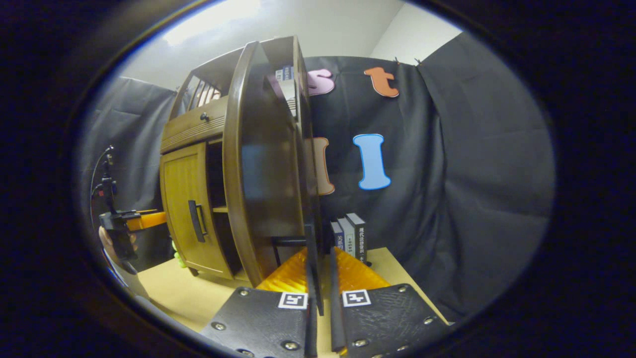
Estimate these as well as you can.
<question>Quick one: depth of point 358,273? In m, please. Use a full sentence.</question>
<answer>In camera coordinates, point 358,273 has a depth of 0.089m.</answer>
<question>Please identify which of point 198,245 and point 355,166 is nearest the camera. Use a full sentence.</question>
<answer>Comparing point 198,245 and point 355,166, the smaller distance from the camera belongs to point 198,245.</answer>
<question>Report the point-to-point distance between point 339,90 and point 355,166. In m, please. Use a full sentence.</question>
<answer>The real-world distance between point 339,90 and point 355,166 is approximately 0.355m.</answer>
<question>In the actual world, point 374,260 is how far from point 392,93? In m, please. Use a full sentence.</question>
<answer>From point 374,260 to point 392,93 it is 0.722m.</answer>
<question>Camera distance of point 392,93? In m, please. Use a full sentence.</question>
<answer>As far as I can tell, point 392,93 is 0.520m from the camera.</answer>
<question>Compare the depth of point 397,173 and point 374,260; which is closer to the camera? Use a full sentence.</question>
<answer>Checking point 397,173 against point 374,260, the one with less depth is point 374,260.</answer>
